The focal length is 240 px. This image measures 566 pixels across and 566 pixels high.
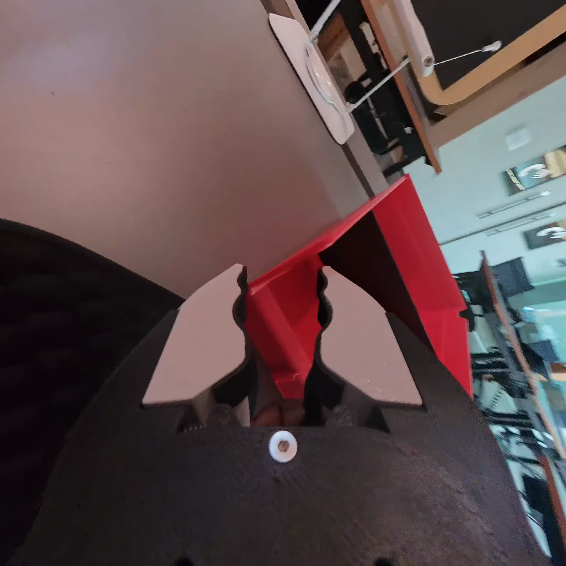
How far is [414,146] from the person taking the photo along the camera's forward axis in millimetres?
1470

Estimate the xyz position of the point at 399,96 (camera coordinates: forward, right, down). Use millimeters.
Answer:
(1379, 675, -1083)

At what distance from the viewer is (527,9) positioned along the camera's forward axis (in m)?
0.32

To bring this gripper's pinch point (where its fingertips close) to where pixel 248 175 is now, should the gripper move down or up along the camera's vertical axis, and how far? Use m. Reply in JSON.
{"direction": "up", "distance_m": 0.102}

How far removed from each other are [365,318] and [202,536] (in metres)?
0.07

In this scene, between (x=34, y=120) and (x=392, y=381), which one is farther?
(x=34, y=120)

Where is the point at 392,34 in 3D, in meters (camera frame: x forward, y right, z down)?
(1.503, 0.693, -1.572)

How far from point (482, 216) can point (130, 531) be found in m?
5.45

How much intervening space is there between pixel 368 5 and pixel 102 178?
1.74 metres

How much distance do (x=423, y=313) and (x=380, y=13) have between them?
6.256ft

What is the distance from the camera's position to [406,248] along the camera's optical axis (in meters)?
0.38

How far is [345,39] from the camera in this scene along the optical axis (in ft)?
6.63

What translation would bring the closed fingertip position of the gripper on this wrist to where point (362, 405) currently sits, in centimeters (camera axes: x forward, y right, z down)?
(-8.1, 2.2, 4.1)

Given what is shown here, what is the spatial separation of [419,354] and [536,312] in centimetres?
598.1

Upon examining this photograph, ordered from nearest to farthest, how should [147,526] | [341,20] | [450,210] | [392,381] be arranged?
[147,526]
[392,381]
[341,20]
[450,210]

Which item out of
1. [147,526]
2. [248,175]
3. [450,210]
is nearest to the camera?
[147,526]

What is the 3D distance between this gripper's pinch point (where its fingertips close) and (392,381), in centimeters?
9.1

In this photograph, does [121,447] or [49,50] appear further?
[49,50]

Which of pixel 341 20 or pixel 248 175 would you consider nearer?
pixel 248 175

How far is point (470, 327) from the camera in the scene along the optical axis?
2.47 meters

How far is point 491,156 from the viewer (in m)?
3.59

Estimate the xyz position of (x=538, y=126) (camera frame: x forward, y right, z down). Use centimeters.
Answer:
(320.7, 345.0, -211.6)

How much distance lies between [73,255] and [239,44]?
1.120 ft

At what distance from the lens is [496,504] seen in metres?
0.04

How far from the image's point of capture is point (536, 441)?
293.0 cm

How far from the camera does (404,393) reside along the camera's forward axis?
6.5 centimetres

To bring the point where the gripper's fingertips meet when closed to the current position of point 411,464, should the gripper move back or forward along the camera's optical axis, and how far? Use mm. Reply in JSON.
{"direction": "back", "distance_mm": 97}
